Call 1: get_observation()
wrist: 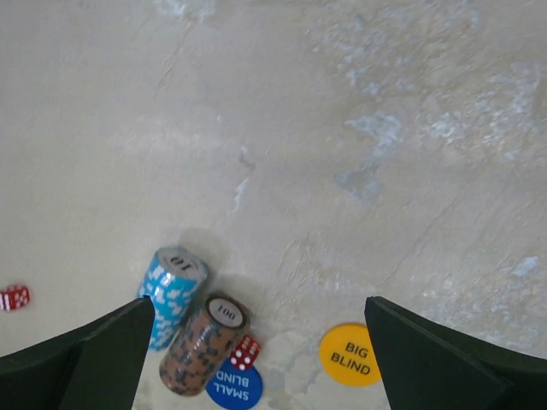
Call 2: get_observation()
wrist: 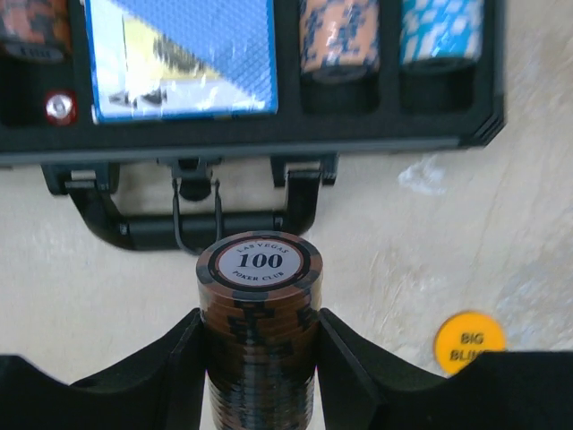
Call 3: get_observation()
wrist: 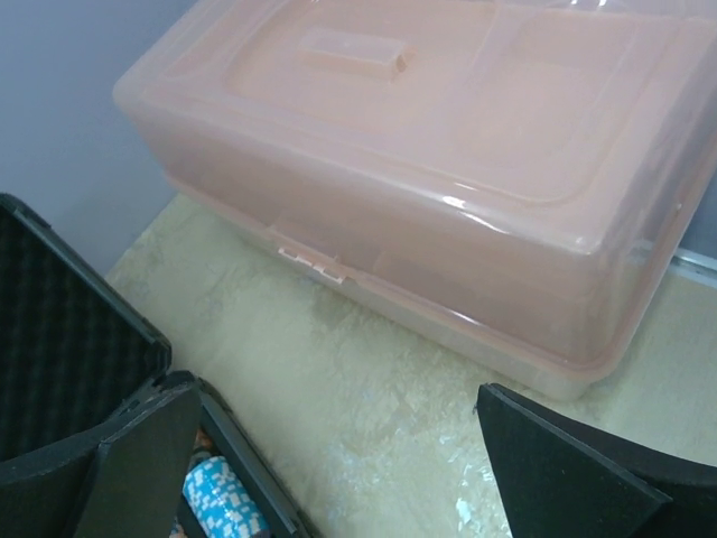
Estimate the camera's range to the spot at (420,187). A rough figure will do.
10 inches
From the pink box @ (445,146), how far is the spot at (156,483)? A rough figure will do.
8 inches
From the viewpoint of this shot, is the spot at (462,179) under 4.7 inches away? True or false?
false
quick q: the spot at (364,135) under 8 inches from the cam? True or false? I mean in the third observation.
false
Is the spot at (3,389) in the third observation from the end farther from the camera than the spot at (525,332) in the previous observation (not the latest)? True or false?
false
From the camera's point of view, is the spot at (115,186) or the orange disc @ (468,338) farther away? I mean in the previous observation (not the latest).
the orange disc @ (468,338)
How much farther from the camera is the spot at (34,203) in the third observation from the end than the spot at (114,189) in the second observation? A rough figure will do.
4 inches
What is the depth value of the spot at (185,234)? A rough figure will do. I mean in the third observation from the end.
11 inches
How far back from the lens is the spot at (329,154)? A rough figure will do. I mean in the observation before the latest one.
8 inches
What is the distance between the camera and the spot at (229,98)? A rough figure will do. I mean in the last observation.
13 inches
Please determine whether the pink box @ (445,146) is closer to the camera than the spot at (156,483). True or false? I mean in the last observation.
false
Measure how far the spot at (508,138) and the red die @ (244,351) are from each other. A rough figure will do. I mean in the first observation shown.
9 inches
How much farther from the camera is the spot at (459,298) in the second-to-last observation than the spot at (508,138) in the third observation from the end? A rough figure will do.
2 inches
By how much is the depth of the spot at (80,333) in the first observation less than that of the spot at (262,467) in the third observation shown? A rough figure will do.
11 inches
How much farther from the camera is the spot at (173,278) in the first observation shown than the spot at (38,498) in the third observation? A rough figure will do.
7 inches
